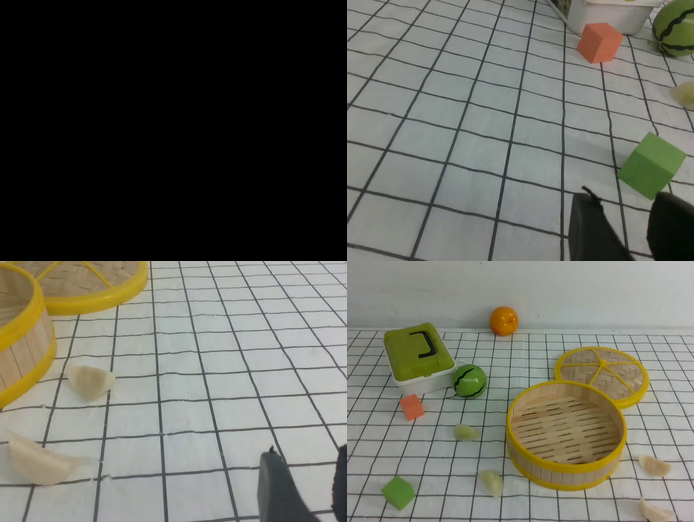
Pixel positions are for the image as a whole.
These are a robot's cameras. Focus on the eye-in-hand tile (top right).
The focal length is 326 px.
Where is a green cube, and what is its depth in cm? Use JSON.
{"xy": [652, 165], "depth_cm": 25.6}
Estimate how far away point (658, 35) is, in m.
0.46
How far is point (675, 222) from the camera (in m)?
0.10
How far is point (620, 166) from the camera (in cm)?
29.5
